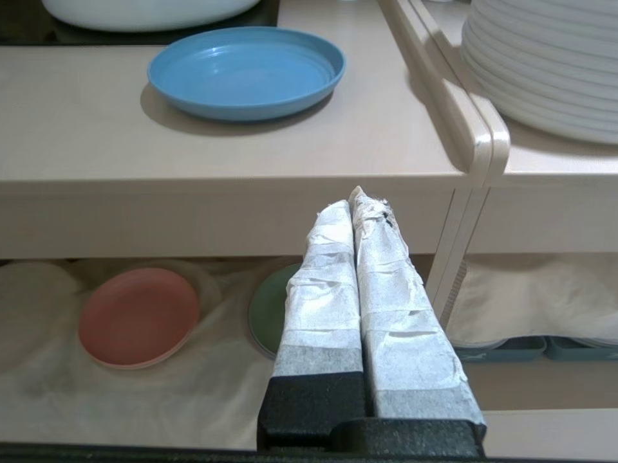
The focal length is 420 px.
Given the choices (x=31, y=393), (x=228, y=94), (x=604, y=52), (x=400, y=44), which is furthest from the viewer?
(x=31, y=393)

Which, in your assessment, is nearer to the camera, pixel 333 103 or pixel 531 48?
pixel 531 48

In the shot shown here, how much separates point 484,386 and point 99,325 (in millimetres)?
657

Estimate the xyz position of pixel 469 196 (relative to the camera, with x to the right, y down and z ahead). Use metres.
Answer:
(0.134, -0.029, 0.343)

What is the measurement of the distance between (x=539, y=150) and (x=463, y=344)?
1.389ft

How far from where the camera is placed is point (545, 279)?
0.577 metres

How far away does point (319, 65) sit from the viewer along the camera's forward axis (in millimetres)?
451

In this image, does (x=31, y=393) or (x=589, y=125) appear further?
(x=31, y=393)

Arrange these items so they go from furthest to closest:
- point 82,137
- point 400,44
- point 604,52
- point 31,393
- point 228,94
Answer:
1. point 31,393
2. point 400,44
3. point 228,94
4. point 82,137
5. point 604,52

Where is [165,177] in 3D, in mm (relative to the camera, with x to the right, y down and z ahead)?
(-110, -42, 321)

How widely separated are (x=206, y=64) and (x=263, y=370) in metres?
0.444

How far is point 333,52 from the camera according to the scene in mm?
439

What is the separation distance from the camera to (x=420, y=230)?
37.2 cm

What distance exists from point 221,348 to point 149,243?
1.153 feet

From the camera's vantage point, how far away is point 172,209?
345mm

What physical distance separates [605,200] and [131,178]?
0.395 m

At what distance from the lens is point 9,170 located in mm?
326

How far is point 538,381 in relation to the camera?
2.288ft

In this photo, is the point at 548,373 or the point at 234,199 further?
the point at 548,373

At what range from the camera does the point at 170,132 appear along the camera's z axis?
36.5 cm

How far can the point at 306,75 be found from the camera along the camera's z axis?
17.34 inches

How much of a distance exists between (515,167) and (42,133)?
40.3 centimetres

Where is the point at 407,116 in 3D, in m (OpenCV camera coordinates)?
(0.093, -0.108, 0.387)
